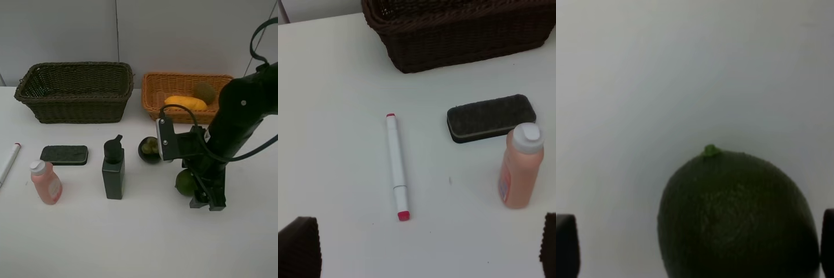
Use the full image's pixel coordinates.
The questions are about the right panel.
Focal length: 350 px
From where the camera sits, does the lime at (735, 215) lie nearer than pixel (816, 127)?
yes
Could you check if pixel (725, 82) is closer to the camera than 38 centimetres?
yes
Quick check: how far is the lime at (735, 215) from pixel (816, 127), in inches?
around 3.4 inches
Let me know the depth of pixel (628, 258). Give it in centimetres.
around 17.7 centimetres
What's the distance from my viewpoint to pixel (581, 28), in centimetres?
around 14.5 centimetres
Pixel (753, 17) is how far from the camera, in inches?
around 6.0 inches
